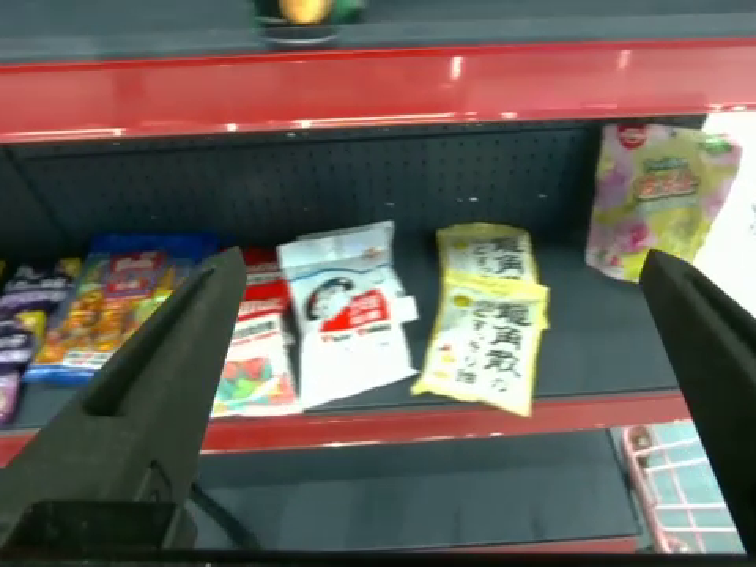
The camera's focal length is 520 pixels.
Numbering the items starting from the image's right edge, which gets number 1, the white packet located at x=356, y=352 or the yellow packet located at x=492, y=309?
The yellow packet
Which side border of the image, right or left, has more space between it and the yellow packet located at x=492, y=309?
Left
